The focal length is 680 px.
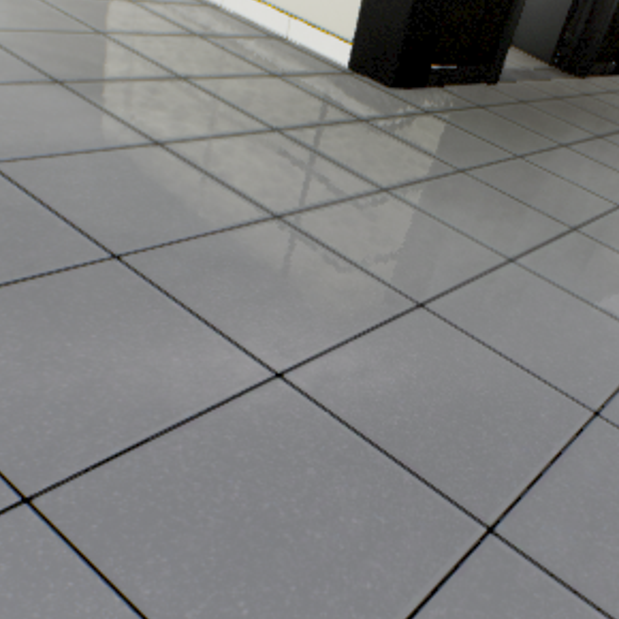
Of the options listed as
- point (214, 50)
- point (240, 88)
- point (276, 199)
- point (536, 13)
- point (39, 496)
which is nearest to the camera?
point (39, 496)

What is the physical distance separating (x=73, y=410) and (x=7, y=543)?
269 mm

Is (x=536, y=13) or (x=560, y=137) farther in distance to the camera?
(x=536, y=13)

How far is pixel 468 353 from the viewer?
5.07ft

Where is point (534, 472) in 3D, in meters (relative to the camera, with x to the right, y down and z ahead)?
(0.43, 0.31, 1.23)

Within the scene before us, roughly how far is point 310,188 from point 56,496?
1358 millimetres

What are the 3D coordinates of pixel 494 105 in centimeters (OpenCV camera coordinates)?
(101, -108, 367)

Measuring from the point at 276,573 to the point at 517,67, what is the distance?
464 cm

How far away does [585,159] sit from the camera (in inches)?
126

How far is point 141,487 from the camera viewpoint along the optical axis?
105cm

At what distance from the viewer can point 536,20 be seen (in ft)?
17.0

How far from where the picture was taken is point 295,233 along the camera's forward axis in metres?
1.88

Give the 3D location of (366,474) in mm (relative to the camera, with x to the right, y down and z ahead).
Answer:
(101, 287, 1153)

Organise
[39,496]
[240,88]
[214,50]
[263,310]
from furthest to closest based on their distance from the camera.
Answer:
[214,50] > [240,88] > [263,310] > [39,496]

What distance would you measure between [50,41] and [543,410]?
2325mm

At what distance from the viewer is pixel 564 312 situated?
5.96ft

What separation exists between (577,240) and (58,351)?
1.73 metres

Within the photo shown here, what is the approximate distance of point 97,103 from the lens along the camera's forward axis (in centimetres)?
236

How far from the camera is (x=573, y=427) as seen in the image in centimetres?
138

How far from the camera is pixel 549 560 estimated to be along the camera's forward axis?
3.46 ft

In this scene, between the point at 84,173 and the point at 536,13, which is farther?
the point at 536,13

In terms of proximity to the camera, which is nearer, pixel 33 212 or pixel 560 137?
pixel 33 212

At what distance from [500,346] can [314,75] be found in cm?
210
